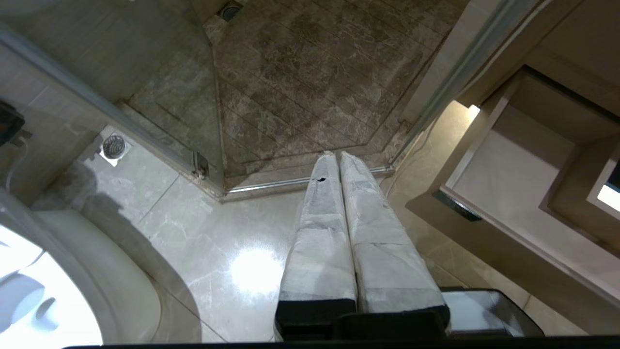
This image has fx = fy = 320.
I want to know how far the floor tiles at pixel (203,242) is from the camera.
Looks like 106.6 cm.
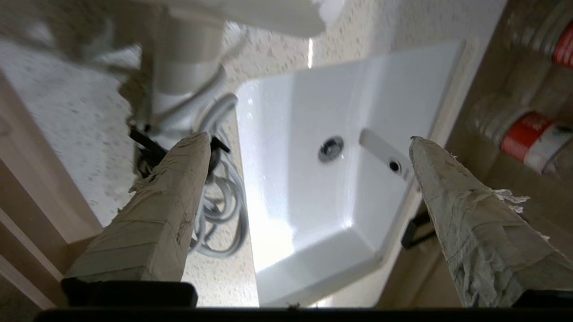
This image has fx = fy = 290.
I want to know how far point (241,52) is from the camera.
Looks like 22.5 cm.
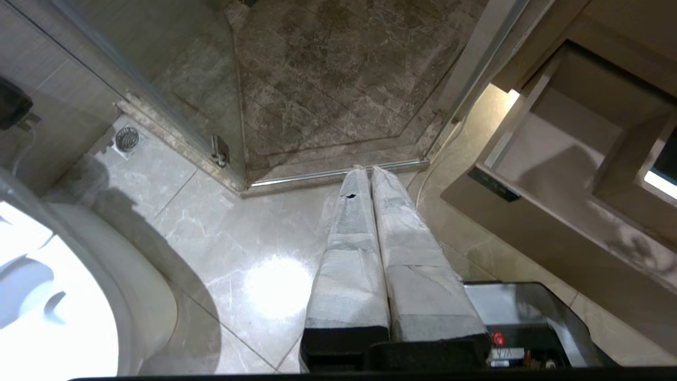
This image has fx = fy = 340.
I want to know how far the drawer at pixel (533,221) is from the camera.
Looks like 67.8 cm.
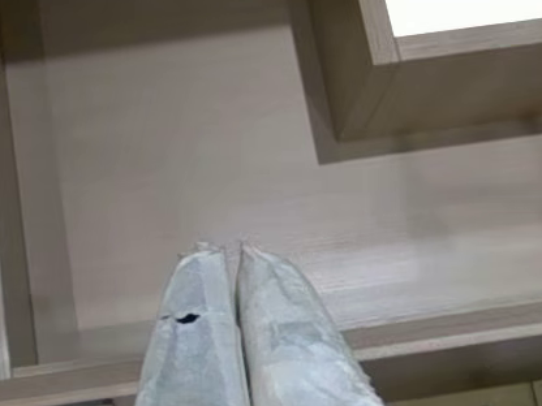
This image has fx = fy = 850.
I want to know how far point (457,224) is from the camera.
Looks like 66.2 cm.
